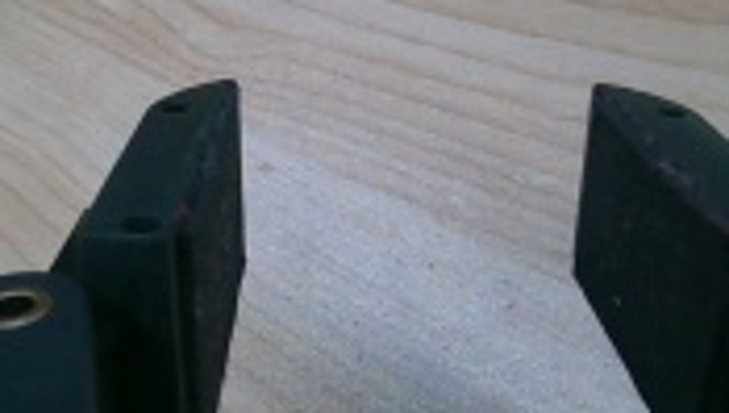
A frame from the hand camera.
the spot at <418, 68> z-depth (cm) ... 16.4
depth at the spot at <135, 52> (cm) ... 16.9
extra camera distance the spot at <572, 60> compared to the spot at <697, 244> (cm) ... 8.7
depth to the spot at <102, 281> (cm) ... 7.2
